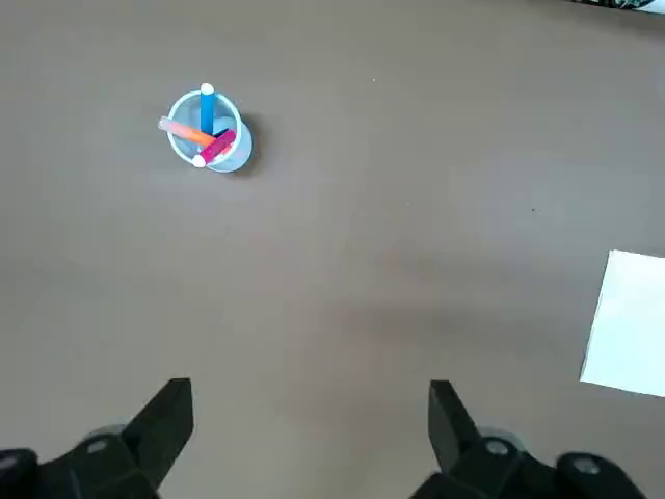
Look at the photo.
Find the depth of the point at (234, 240).
Around 23.7 in
Report the depth value at the point at (241, 348).
Around 24.5 in
Looking at this photo, what's the depth of the point at (147, 400)?
Around 24.8 in
Checking: how far is the point at (642, 396) from my camera right now?
Around 25.0 in
please estimate depth for the point at (452, 286)
Around 24.1 in
